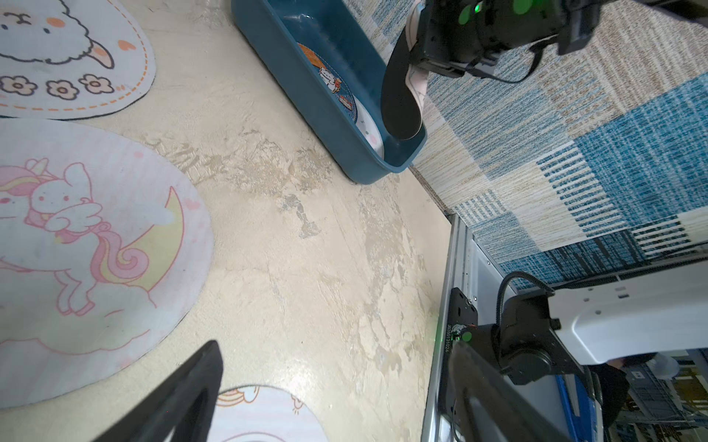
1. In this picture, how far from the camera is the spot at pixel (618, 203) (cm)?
About 45.7cm.
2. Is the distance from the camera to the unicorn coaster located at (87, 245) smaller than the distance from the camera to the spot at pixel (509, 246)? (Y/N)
Y.
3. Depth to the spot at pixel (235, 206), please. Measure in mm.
About 248mm.
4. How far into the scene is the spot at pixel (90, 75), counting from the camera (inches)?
About 8.2in.
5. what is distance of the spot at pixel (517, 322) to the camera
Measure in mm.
About 304mm.
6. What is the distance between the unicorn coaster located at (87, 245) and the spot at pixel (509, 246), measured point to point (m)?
About 0.710m.
